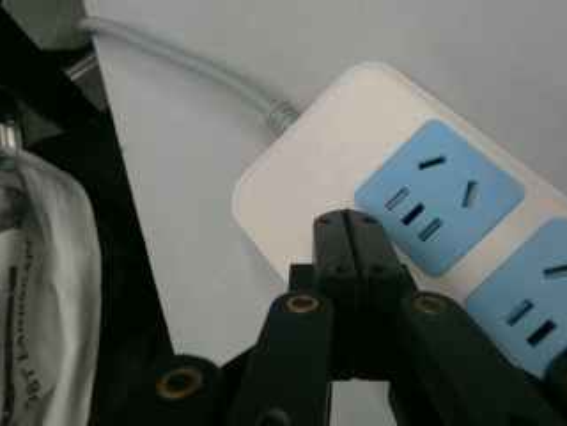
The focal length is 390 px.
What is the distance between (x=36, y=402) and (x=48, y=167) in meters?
0.185

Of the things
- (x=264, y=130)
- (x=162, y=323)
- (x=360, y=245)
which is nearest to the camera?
(x=360, y=245)

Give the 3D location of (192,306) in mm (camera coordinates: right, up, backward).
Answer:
(-37, -38, -160)

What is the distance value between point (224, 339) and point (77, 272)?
0.596 ft

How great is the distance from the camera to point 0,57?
0.438 m

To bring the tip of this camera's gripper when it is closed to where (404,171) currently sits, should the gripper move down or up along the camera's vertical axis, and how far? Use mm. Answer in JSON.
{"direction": "up", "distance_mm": 18}

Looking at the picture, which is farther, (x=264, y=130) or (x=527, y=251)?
(x=264, y=130)

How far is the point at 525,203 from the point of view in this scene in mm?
95

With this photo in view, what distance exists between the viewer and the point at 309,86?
164 mm

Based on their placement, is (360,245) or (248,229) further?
(248,229)

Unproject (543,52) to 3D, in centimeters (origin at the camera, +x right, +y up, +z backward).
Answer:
(9.2, 5.7, -13.0)

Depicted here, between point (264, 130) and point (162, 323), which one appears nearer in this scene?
point (264, 130)

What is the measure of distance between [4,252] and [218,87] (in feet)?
0.632

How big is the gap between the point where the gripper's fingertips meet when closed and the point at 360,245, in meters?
0.031

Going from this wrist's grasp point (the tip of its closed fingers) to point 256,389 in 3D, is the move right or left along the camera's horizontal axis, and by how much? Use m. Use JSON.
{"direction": "left", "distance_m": 0.018}

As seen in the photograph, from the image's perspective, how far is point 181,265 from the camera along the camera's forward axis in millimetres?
167

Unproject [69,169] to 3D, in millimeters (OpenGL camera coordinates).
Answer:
(-193, 39, -359)

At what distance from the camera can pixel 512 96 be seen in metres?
0.131

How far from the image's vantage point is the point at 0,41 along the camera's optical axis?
1.401 ft

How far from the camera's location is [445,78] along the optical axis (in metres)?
0.142

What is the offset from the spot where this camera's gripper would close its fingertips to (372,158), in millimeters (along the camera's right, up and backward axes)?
(12, 23, -3)

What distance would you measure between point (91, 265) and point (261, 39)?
0.680 feet

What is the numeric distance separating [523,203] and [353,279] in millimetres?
56

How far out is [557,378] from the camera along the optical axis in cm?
5.1

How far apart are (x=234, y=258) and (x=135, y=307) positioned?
7.02 inches

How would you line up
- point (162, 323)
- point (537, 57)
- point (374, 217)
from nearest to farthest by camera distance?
point (374, 217)
point (537, 57)
point (162, 323)

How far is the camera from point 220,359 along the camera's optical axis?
150mm
